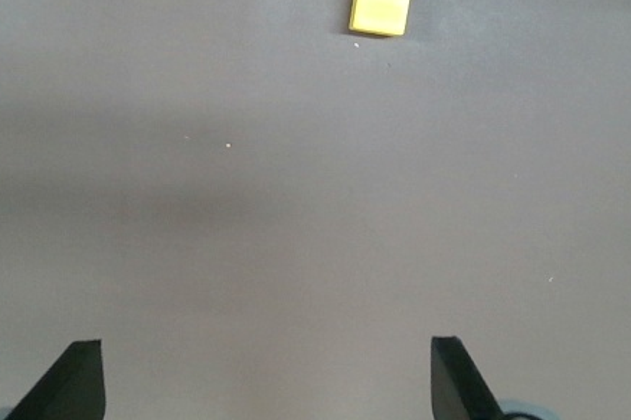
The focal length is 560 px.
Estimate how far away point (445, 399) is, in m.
0.14
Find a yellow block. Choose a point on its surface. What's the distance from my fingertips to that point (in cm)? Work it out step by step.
Where the fingertips would meet: at (267, 348), depth ≈ 16.4 cm
Yellow block: at (379, 0), depth ≈ 53.1 cm
Ahead = object depth − fingertip depth = 53.1 − 16.4 = 36.7 cm
Right of the fingertips ≈ 8.2 cm
Down from the fingertips ≈ -19.8 cm
Straight-line distance = √(ahead² + right² + down²) = √(36.7² + 8.2² + (-19.8)²) = 42.5 cm
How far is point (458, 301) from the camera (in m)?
0.63
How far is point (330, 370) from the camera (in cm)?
64.3
